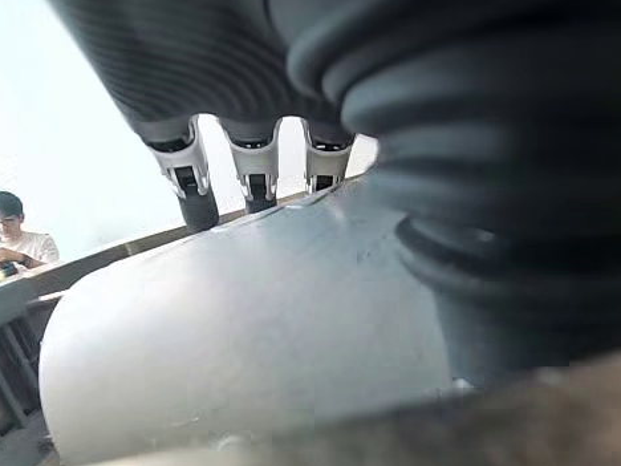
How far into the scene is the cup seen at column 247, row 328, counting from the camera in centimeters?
7.7 cm.
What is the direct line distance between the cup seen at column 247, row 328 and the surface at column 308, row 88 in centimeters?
4.6 cm.
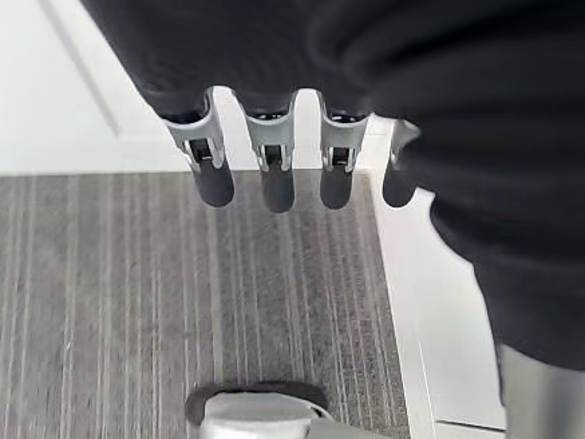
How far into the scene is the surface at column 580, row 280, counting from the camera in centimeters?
5.7 cm.
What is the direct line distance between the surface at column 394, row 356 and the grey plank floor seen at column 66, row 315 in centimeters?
46.2 cm.
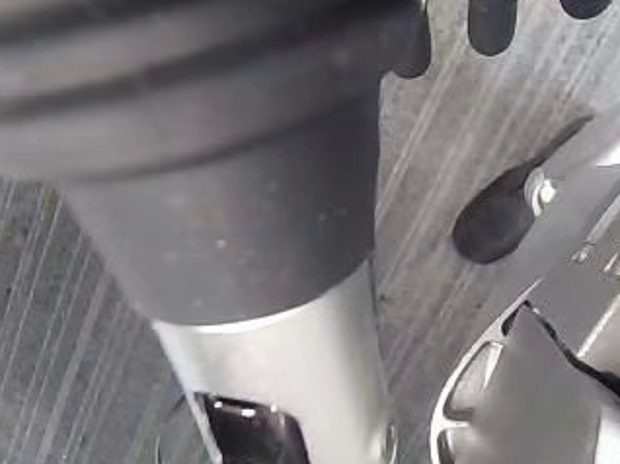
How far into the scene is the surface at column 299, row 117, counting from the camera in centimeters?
5.9 cm.
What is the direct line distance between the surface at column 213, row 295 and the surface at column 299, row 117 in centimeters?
2.1 cm.
